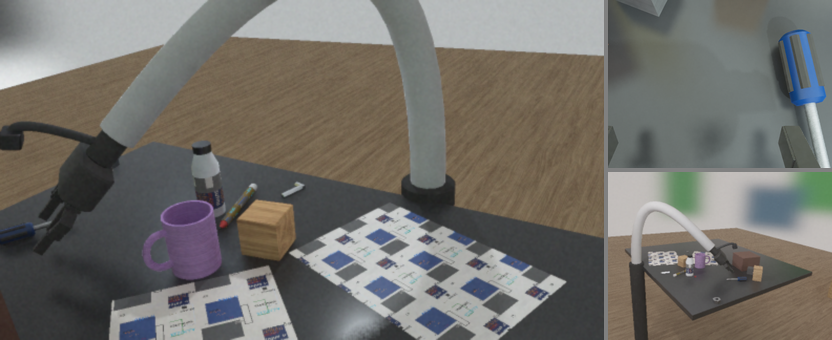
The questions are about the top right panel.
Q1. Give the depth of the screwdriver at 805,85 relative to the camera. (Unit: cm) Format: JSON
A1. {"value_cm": 15.7}

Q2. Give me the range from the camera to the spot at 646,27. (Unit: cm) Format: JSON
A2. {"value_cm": 18.8}

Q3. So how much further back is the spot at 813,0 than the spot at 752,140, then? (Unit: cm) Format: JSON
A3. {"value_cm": 2.7}

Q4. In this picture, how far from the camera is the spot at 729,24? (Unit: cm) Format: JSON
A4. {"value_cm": 19.1}

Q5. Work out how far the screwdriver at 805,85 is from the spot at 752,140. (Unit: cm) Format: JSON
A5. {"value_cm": 5.5}

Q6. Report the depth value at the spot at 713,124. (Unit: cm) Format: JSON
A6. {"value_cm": 17.3}

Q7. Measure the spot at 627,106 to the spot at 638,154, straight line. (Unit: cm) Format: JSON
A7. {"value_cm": 3.7}

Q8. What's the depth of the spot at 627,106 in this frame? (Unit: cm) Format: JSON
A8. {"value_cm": 17.4}

